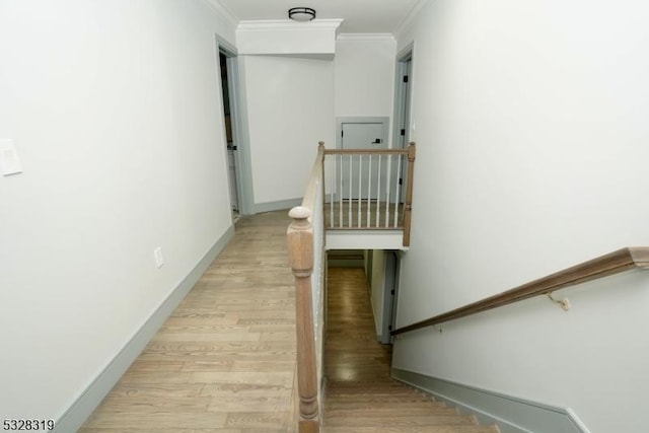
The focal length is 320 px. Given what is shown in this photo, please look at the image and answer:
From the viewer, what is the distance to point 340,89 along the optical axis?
15.8 ft

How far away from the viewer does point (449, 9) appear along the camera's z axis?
2555 mm

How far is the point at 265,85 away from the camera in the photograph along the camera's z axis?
426 centimetres

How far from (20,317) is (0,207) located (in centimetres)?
43

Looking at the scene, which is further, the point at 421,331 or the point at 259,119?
the point at 259,119

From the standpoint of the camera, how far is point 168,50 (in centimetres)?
238

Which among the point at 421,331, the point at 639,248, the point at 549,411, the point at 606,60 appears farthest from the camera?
the point at 421,331

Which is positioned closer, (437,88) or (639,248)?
(639,248)

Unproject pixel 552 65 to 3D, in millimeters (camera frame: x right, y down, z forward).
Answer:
(972, -645, 1384)

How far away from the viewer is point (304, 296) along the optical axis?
1.15m

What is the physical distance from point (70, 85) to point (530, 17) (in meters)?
2.16

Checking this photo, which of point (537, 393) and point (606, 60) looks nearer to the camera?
point (606, 60)

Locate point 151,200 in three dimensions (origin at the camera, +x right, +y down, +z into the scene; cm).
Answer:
(-113, -11, 213)

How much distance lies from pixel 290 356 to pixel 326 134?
3524mm

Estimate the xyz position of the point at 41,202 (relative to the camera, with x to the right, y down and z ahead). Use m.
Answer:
(-1.17, -0.06, 1.33)

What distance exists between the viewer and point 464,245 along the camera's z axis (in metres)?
2.32

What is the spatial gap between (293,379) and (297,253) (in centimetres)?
101

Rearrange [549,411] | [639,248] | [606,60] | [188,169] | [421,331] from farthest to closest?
[421,331], [188,169], [549,411], [606,60], [639,248]

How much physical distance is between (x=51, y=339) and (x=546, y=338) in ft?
7.06

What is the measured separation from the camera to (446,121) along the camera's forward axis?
2.65 m

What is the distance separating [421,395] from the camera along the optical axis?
2.91 meters

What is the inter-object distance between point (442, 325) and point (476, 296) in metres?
0.65

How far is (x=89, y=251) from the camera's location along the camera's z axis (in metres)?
1.59
